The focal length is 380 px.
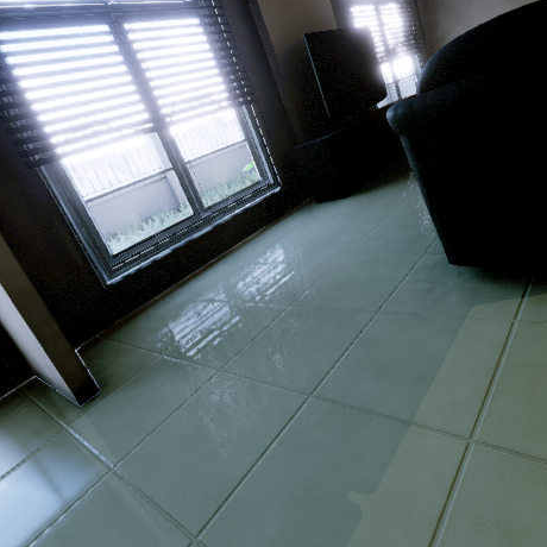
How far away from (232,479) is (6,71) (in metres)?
2.64

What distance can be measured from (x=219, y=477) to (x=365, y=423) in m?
0.44

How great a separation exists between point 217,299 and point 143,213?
25.6 ft

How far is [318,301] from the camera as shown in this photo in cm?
187

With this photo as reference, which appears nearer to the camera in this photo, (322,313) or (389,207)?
(322,313)

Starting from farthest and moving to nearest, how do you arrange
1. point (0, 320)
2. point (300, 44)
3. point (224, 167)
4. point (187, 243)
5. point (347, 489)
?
point (224, 167) → point (300, 44) → point (187, 243) → point (0, 320) → point (347, 489)

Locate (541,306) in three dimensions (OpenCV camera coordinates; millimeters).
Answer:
(884, 106, 1233)

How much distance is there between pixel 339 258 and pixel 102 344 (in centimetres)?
158

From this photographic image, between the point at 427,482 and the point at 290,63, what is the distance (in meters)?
4.02

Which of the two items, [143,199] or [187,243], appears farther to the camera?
[143,199]

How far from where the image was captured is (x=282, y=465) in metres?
1.07

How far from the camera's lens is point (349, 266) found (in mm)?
2106

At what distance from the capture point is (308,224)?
3249 millimetres

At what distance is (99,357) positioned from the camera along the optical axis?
228 centimetres

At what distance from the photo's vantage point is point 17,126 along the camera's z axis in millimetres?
2295

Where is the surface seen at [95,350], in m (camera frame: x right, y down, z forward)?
(-1.09, 0.47, 2.41)

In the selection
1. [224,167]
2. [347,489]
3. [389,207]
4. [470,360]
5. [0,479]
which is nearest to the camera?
[347,489]

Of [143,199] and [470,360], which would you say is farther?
[143,199]

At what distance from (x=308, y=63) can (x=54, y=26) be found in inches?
101

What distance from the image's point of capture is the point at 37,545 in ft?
3.80

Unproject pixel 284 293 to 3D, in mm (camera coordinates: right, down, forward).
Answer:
(67, 105, 2113)

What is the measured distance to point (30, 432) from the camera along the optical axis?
1.78 metres

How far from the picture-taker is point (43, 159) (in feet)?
7.81
